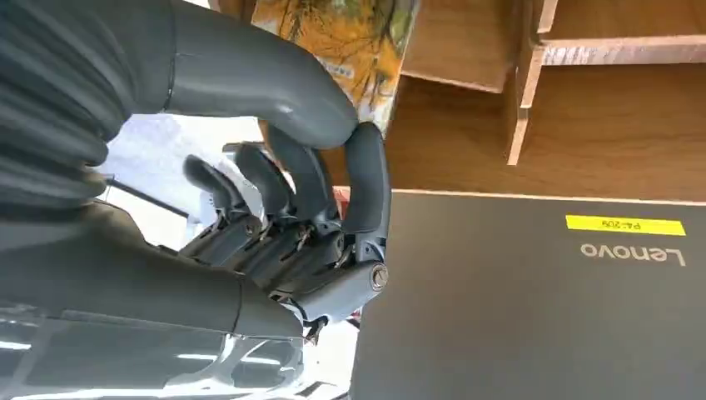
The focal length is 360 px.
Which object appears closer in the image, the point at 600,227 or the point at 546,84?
the point at 546,84

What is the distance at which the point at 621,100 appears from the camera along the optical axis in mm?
155

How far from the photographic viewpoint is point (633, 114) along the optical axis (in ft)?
0.499

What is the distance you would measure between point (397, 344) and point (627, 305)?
151 mm

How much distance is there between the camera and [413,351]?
9.26 inches

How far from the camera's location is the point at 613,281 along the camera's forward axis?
241 millimetres

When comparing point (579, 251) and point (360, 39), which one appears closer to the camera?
point (360, 39)

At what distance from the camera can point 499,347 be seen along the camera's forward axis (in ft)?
0.750

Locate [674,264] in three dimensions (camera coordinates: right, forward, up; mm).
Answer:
(217, 241, -42)

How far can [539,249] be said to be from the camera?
0.265m

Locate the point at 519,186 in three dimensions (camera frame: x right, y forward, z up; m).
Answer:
(0.069, 0.148, 0.007)

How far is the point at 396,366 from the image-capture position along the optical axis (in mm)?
231

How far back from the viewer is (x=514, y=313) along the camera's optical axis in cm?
24.0

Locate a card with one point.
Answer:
[332, 34]

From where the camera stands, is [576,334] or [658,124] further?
[576,334]

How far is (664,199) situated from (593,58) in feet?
0.224

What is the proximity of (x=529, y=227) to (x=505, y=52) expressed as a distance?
0.185 meters

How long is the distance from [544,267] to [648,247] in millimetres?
73
